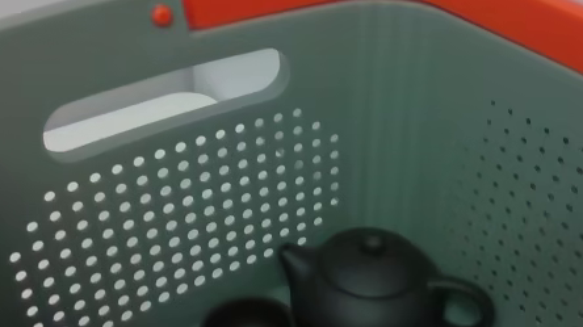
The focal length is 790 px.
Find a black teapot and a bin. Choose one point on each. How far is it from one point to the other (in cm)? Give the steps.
Black teapot: pixel (370, 301), depth ≈ 40.0 cm
Bin: pixel (567, 189), depth ≈ 35.6 cm
Difference in the image plane ≈ 10.4 cm
Depth difference = 40.0 − 35.6 = 4.4 cm
Total distance = √(difference in the image plane² + depth difference²) = √(10.4² + 4.4²) = 11.3 cm
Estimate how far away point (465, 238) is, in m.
0.425
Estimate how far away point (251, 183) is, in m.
0.405
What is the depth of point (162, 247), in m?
0.390
